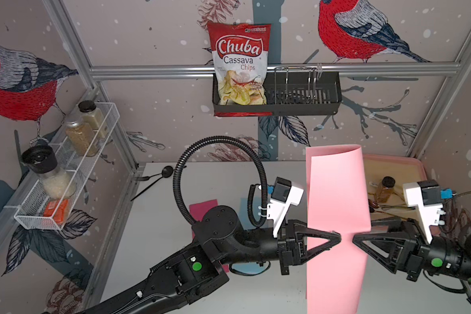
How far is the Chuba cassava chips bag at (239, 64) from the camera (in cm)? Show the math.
Edge pixels: (239, 23), (239, 104)
Physical size ~ 22.6 cm
Size in the image = 104 - 23 = 81 px
Focal length ~ 290 px
Distance from the camera = focal length * physical size / size in the image = 290 * 22.6 / 81 = 80.9 cm
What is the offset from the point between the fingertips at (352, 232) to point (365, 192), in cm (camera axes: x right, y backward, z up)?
0.9, 3.7, 6.9
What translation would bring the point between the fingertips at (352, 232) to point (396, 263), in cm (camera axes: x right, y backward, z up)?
5.2, 4.9, -4.0
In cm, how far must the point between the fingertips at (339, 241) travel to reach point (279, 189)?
13.8
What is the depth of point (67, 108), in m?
0.877
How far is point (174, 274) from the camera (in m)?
0.471
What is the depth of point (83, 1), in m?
0.803
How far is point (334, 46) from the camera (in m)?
0.932
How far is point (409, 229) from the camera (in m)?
0.460
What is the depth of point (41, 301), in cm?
77.3
